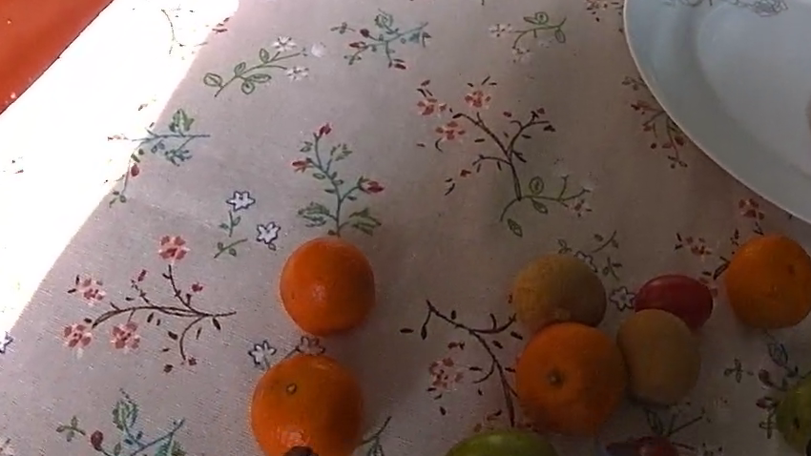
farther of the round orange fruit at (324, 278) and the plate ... plate
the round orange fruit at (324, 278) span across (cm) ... 2.9
